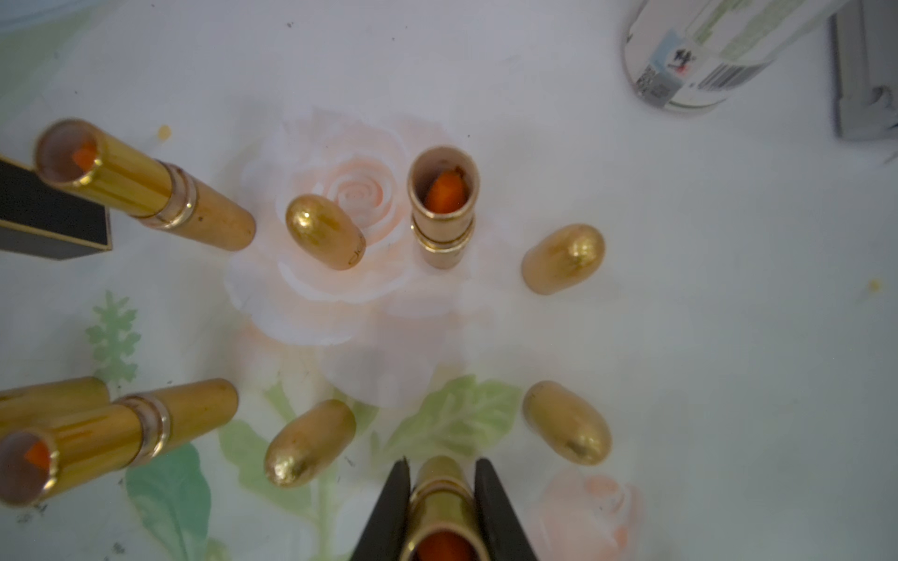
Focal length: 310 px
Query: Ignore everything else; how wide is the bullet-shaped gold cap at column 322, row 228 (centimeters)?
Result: roughly 1.7 centimeters
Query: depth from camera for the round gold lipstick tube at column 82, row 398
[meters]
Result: roughly 0.119 meters
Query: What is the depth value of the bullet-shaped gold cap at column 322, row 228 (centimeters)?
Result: roughly 9.7 centimeters
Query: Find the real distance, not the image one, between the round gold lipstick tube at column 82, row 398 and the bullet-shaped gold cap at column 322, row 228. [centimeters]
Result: roughly 11.7 centimeters
